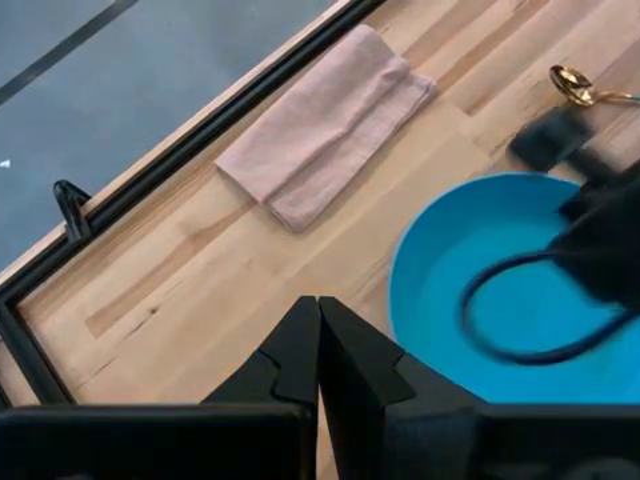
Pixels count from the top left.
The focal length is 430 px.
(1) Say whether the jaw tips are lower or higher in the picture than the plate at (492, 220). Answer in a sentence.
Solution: The jaw tips are lower in the picture.
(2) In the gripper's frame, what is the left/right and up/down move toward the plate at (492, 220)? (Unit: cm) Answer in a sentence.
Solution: To center the plate at (492, 220) on the tool axis, the gripper moves 20.2 cm to the right and 7.3 cm down.
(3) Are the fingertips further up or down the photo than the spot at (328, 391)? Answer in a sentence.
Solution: The fingertips are further up in the photo.
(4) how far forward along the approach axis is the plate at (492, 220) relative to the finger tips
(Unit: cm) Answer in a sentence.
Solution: The plate lies ahead of the gripper tips, along the gripper axis, by 32.8 cm.
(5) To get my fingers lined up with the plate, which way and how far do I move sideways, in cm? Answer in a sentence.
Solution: Measured sideways from the fingers, the position of the plate is 20.2 cm to the right.
